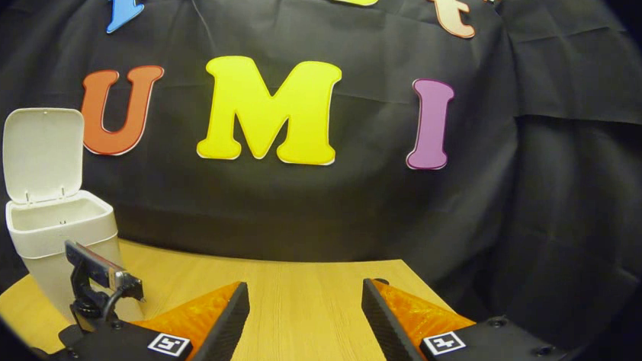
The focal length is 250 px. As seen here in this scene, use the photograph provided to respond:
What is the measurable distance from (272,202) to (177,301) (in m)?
0.387

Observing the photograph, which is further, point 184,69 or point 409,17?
point 409,17

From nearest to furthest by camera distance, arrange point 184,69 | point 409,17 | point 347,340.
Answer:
point 347,340
point 184,69
point 409,17

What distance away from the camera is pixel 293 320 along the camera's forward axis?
45.1 cm

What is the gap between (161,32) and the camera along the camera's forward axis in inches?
20.21

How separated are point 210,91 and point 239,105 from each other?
0.321 ft

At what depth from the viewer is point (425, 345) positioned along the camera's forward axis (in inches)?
2.53

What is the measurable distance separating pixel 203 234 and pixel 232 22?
73.1cm

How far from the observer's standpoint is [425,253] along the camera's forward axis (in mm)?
802

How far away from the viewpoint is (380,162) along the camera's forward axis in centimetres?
68.2

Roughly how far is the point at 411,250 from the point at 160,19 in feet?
4.118

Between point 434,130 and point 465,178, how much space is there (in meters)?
0.238

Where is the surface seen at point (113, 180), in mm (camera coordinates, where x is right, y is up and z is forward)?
(-630, -3, 547)

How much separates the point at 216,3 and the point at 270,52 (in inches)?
12.20

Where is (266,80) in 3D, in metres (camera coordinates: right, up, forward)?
(-0.143, 0.305, 0.593)

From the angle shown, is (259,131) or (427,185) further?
(427,185)

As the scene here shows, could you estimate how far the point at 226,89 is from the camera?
1.878ft

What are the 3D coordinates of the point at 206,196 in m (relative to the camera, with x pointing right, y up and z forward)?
(-0.310, -0.049, 0.610)

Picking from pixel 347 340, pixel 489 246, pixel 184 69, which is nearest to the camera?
pixel 347 340

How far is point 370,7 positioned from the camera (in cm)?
62.5

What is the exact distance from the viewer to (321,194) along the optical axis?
26.15 inches

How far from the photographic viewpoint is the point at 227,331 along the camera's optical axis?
0.299 feet

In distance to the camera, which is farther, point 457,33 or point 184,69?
point 457,33
